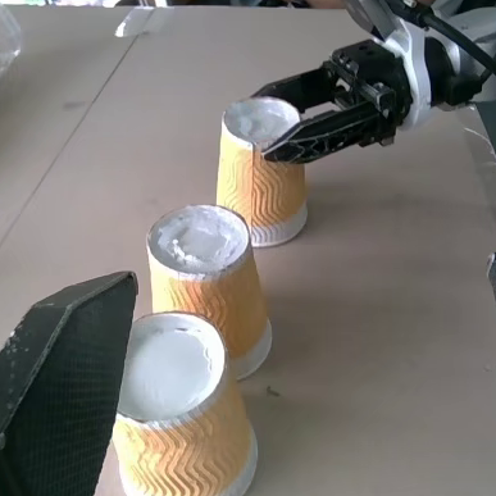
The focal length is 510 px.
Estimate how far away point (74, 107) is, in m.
0.496
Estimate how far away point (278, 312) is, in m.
0.315
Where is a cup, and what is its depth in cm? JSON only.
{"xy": [262, 190], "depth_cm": 31.8}
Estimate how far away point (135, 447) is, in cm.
19.8
